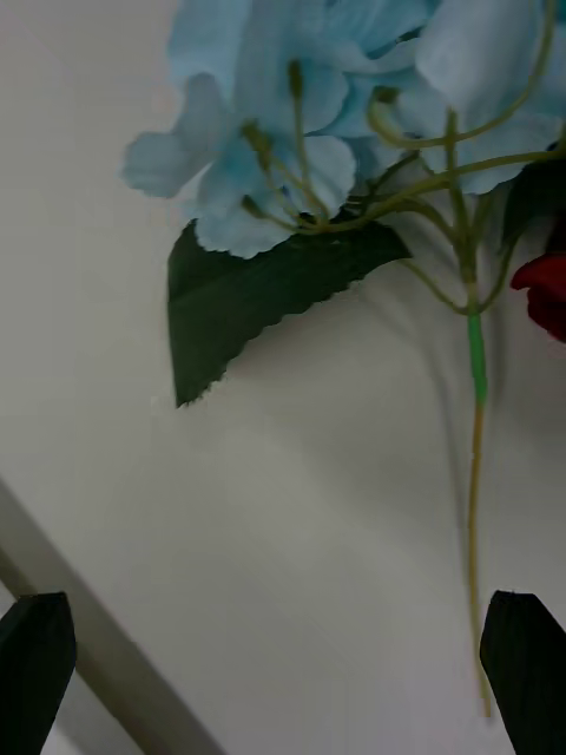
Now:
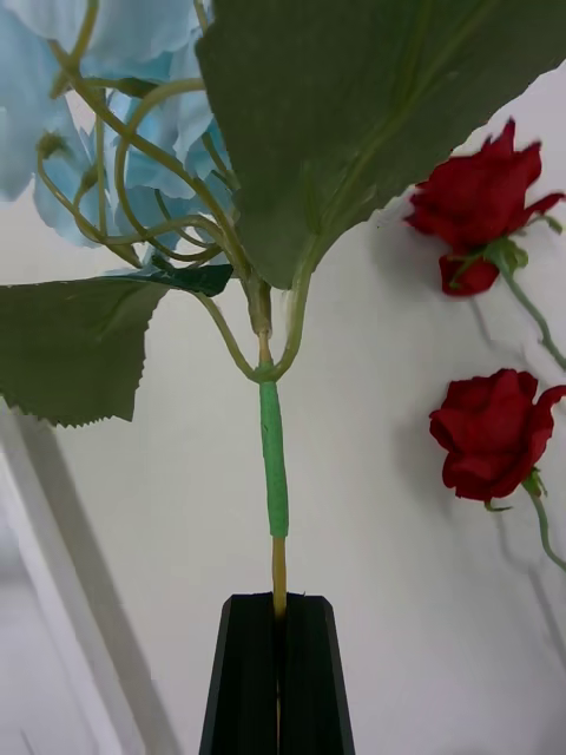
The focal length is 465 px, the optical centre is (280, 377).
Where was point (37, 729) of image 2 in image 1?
out of view
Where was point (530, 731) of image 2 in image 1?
out of view
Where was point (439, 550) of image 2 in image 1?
out of view
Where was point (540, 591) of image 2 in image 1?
out of view
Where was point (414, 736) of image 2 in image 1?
out of view
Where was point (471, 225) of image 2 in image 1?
out of view
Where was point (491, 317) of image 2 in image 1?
out of view
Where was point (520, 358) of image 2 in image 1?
out of view
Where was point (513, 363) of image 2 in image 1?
out of view
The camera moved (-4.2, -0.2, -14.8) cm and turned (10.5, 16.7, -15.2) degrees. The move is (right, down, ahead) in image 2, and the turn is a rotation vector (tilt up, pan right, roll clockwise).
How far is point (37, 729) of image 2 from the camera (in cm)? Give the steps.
In image 1: out of view, so can't triangulate
Depth by eye ≈ 30.7 cm
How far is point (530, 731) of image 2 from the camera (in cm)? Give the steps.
In image 1: out of view, so can't triangulate
Depth by eye ≈ 33.7 cm
